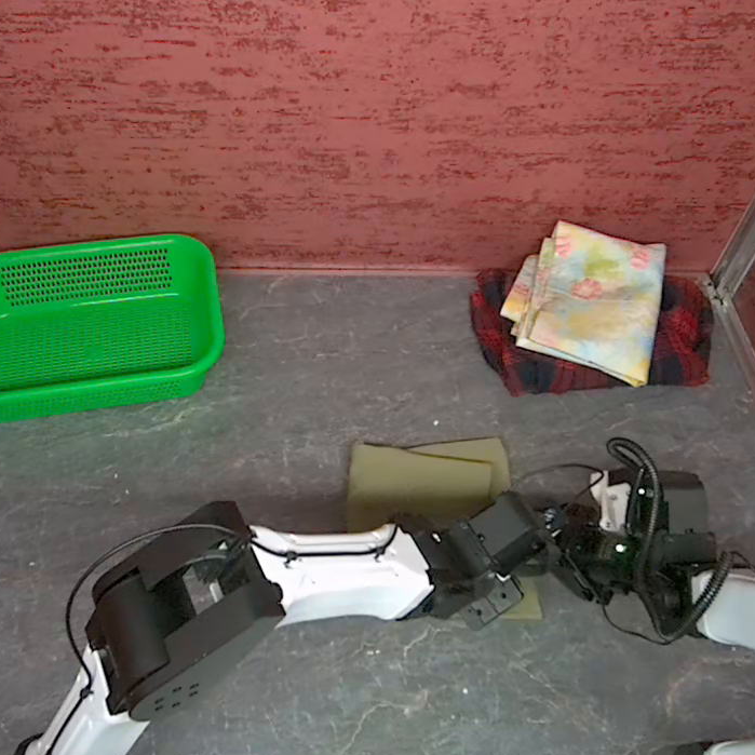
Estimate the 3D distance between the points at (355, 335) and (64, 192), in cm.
48.0
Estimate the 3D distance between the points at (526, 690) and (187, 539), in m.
0.504
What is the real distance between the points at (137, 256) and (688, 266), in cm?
87.4
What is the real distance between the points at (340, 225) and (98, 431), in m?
0.470
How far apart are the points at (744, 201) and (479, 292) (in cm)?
41.8
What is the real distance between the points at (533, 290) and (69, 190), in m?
0.691
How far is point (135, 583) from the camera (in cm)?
52.5
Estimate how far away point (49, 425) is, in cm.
105.5
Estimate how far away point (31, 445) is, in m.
1.034
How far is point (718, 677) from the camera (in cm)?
85.5
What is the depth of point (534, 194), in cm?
115.1
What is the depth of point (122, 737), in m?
0.581
